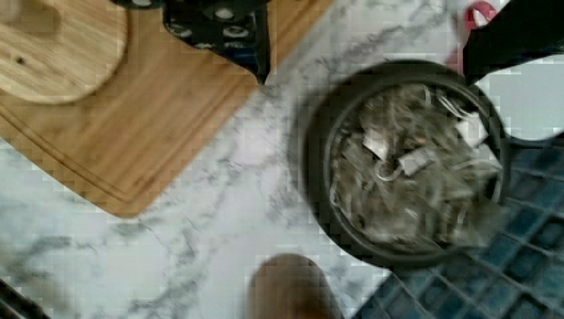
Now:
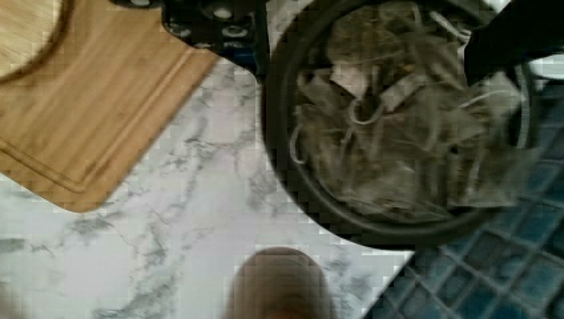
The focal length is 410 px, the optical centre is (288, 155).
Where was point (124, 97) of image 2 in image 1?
[170, 123]
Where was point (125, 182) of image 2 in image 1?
[164, 193]
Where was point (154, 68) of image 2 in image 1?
[198, 100]
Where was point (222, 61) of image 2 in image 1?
[253, 93]
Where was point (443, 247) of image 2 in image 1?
hidden
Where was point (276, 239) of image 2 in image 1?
[288, 247]
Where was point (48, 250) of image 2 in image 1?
[92, 248]
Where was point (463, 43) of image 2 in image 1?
[460, 119]
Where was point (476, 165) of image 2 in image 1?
[462, 213]
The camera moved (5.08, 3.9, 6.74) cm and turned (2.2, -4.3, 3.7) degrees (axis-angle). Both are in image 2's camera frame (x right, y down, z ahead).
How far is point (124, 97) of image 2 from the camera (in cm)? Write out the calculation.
In image 1: (170, 123)
Lens distortion: small
Without the rotation = (170, 123) rotated by (-2.2, 4.3, -3.7) degrees = (202, 146)
Parallax in x = 202 - 124 = 78 px
Pixels from centre = 202 - 288 = -86 px
Depth = (focal length · move right - pixels from centre · move ahead) / parallax = (410 · 5.08 - (-86) · 6.74) / 78 = (2082.8 - (-579.64)) / 78 = 2662.44 / 78 = 34.1 cm
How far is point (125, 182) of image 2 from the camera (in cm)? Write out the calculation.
In image 1: (164, 193)
Lens distortion: small
Without the rotation = (164, 193) rotated by (-2.2, 4.3, -3.7) degrees = (200, 215)
Parallax in x = 200 - 125 = 75 px
Pixels from centre = 200 - 288 = -88 px
Depth = (focal length · move right - pixels from centre · move ahead) / parallax = (410 · 5.08 - (-88) · 6.74) / 75 = (2082.8 - (-593.12)) / 75 = 2675.92 / 75 = 35.7 cm
